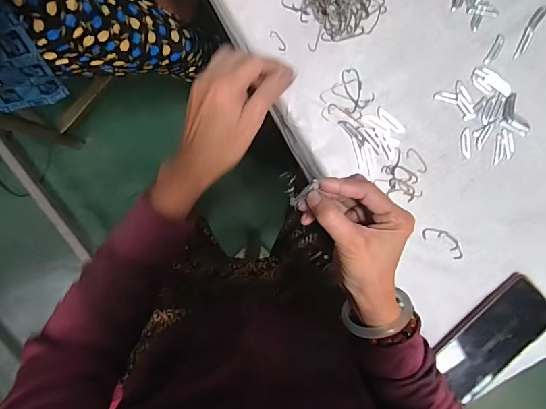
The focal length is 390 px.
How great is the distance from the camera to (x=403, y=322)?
0.33 meters

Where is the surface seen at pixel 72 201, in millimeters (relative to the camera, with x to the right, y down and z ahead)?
(-640, -9, 1276)

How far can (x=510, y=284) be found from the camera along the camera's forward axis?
46.2 cm

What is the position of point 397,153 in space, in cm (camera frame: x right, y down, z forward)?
(14.9, -6.1, 45.5)

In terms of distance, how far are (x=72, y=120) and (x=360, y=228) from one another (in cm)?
101.0

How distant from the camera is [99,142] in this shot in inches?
48.43

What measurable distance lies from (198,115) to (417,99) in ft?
0.89

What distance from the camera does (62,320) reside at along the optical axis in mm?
339

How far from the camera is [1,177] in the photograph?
123.0 cm

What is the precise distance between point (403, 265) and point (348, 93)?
0.22 metres

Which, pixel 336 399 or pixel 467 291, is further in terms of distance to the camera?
pixel 467 291

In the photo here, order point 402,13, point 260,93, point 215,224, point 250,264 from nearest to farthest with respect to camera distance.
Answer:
point 260,93 → point 402,13 → point 250,264 → point 215,224

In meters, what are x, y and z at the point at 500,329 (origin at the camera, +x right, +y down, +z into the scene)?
(0.282, 0.155, 0.467)

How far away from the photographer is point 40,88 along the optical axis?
64.0 centimetres

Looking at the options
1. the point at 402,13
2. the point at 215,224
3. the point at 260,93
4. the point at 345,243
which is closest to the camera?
the point at 345,243

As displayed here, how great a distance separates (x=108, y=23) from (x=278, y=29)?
0.30 metres

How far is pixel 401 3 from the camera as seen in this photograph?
1.454 feet

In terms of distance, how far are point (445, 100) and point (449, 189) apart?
10.7cm

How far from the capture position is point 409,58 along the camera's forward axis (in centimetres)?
45.0

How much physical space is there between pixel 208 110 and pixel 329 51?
198 millimetres

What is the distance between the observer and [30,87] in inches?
24.75

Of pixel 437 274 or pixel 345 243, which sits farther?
pixel 437 274

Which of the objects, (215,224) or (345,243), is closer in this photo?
(345,243)
